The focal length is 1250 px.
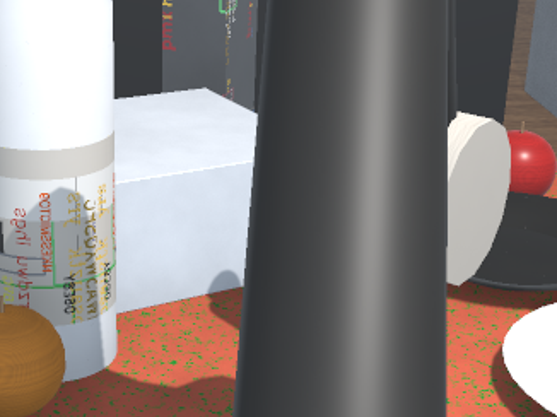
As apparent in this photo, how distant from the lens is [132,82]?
137.4 centimetres

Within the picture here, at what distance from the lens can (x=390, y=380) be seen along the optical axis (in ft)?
1.116

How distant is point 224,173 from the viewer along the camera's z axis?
2.952 ft

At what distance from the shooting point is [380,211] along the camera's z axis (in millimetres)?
364

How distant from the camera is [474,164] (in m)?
0.588

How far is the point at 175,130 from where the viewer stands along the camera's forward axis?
0.968 meters

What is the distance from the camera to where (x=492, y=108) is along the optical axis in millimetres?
1451

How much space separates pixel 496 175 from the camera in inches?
24.23
